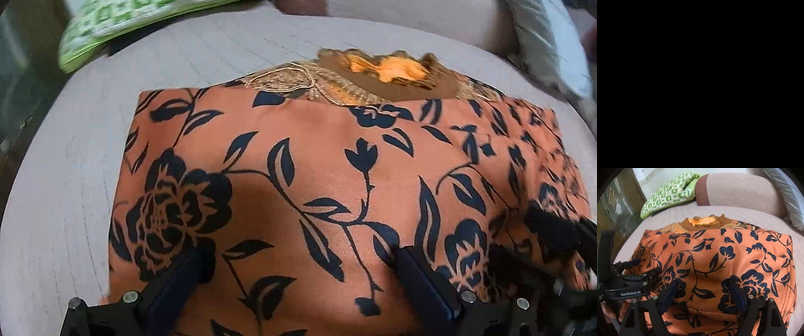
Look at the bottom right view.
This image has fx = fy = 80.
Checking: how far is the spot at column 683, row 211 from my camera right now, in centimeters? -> I'd estimate 36 centimeters.
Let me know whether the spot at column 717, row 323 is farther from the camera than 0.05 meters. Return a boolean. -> True
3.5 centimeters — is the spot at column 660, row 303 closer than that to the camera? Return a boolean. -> False
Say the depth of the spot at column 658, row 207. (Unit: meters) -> Close to 0.40 meters.
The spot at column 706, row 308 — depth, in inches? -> 4 inches.
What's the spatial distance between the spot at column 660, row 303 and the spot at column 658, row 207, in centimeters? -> Roughly 58 centimeters in a straight line.
